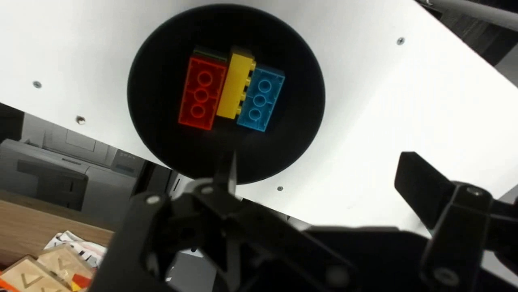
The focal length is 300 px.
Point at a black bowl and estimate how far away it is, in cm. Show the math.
Location: (215, 26)
Opposite edges: (128, 81), (324, 104)
Apparent size = √((324 - 128)² + (104 - 81)²) = 197 px
True size ≈ 18.1 cm
Depth = focal length × true size / apparent size = 300 × 18.1 / 197 = 27.6 cm
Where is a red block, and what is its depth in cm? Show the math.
Location: (207, 69)
Opposite edges: (184, 88), (220, 96)
Apparent size = √((220 - 184)² + (96 - 88)²) = 37 px
True size ≈ 3.3 cm
Depth = focal length × true size / apparent size = 300 × 3.3 / 37 = 26.8 cm
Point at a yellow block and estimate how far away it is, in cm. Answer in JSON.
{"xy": [241, 65], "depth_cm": 27.2}
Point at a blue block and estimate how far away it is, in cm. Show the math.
Location: (263, 90)
Opposite edges: (250, 127), (271, 68)
Apparent size = √((271 - 250)² + (127 - 68)²) = 63 px
True size ≈ 6.6 cm
Depth = focal length × true size / apparent size = 300 × 6.6 / 63 = 31.4 cm
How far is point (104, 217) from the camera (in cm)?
110.0
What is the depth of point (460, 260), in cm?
7.2
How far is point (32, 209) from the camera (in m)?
0.510
